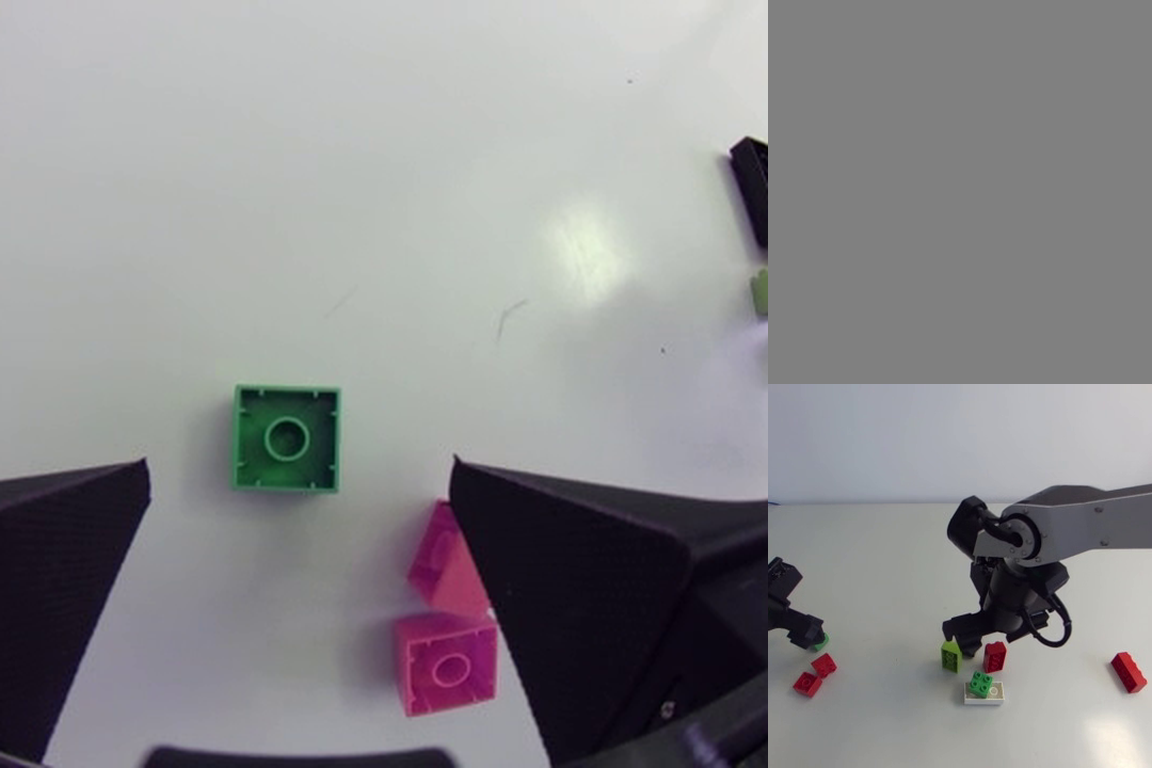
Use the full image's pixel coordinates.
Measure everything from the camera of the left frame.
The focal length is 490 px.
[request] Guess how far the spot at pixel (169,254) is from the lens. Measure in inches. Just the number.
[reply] 6.3
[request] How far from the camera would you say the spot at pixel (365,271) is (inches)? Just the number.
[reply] 6.8
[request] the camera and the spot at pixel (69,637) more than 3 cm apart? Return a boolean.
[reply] true
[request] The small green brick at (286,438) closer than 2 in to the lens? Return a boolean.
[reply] false
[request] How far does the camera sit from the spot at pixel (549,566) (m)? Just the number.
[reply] 0.077
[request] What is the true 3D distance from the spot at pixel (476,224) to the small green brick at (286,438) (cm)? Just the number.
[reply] 10.9
